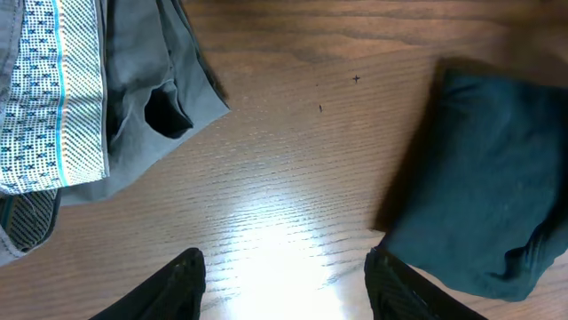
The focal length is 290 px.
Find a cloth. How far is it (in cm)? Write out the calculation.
Position in the image: (480, 231)
Endpoints: (458, 289), (534, 85)
Size in pixels = √((534 - 458)² + (289 - 85)²) = 218 px
True size ≈ 18.6 cm
Depth = focal length × true size / size in pixels = 290 × 18.6 / 218 = 24.7 cm
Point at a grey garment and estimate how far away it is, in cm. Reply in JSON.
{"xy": [164, 105], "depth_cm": 19.3}
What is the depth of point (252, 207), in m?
0.243
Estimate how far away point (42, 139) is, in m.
0.150
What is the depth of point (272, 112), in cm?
23.2
